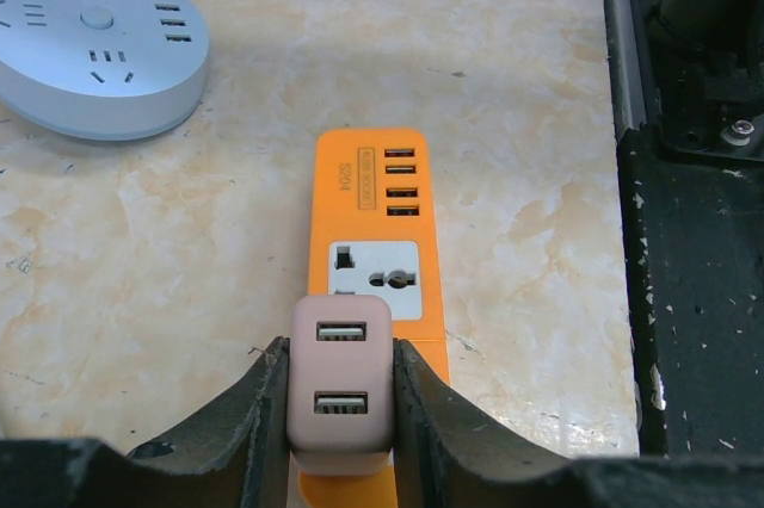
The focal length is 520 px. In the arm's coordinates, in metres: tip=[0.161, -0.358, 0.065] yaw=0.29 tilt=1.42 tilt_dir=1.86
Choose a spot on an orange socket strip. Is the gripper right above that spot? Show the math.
Orange socket strip: at (370, 175)
Going straight down, the gripper lands at: (342, 353)
Gap right in the image ≈ 0.011 m
Gap up in the image ≈ 0.090 m
Image right, in the arm's axes = (cos(yaw), sin(yaw)) = (cos(0.29), sin(0.29)) = (0.958, 0.286)
Image up, in the arm's axes = (-sin(yaw), cos(yaw)) = (-0.286, 0.958)
Move = gap right · image right + gap up · image up = 0.011 · (0.958, 0.286) + 0.090 · (-0.286, 0.958) = (-0.015, 0.089) m
New position = tip + move = (0.161, -0.358) + (-0.015, 0.089) = (0.146, -0.269) m
Length of the move = √((-0.015)² + 0.089²) = 0.090 m
Lined up (within 0.02 m)? 0.090 ≥ 0.02, so no
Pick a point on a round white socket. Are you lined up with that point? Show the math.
Round white socket: at (93, 64)
Going straight down, the gripper lands at: (342, 353)
Gap right in the image ≈ -0.114 m
Gap up in the image ≈ 0.149 m
Image right, in the arm's axes = (cos(yaw), sin(yaw)) = (cos(0.29), sin(0.29)) = (0.958, 0.286)
Image up, in the arm's axes = (-sin(yaw), cos(yaw)) = (-0.286, 0.958)
Move = gap right · image right + gap up · image up = -0.114 · (0.958, 0.286) + 0.149 · (-0.286, 0.958) = (-0.152, 0.110) m
New position = tip + move = (0.161, -0.358) + (-0.152, 0.110) = (0.009, -0.248) m
Length of the move = √((-0.152)² + 0.110²) = 0.188 m
Lined up (within 0.02 m)? 0.188 ≥ 0.02, so no
